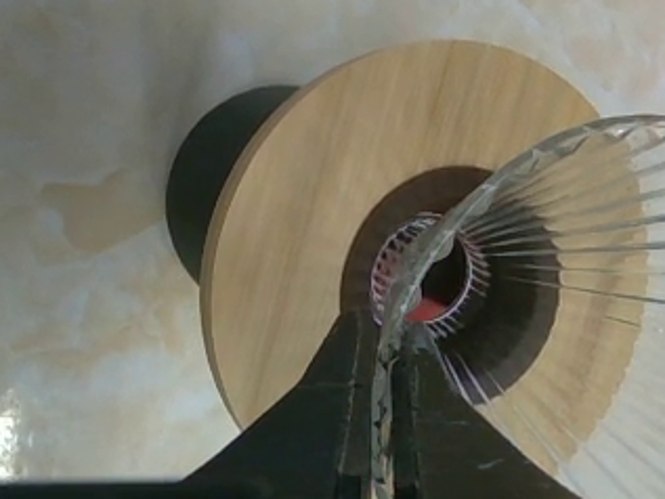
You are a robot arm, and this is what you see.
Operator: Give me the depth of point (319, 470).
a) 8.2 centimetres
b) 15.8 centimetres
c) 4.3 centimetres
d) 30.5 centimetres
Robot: a) 8.2 centimetres
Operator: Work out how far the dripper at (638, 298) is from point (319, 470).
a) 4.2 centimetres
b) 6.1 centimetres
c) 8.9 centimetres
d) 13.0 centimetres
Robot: d) 13.0 centimetres
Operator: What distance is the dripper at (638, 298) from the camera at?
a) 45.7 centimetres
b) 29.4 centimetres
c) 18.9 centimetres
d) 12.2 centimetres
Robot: c) 18.9 centimetres
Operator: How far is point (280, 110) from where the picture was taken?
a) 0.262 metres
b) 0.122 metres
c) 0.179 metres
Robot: c) 0.179 metres
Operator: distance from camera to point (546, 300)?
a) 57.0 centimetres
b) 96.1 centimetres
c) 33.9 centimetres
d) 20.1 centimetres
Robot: d) 20.1 centimetres
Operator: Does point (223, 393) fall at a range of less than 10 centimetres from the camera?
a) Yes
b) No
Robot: b) No
